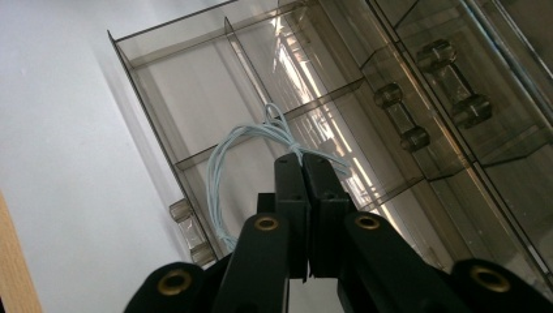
**Question:** Estimate depth: the point at (247,176).
(A) 0.35 metres
(B) 0.08 metres
(C) 0.17 metres
(D) 0.04 metres
**Answer:** C

**Question:** Of the point at (423,145) and the point at (13,59), which sits deeper in the scene?
(A) the point at (423,145)
(B) the point at (13,59)
**Answer:** B

**Question:** For this photo, is the open drawer @ (197,91) or the point at (115,273) closer to the camera?
(A) the open drawer @ (197,91)
(B) the point at (115,273)
**Answer:** B

**Question:** Which of the point at (472,227) and the point at (252,192) is at the front, depth-wise?
(A) the point at (252,192)
(B) the point at (472,227)
**Answer:** B

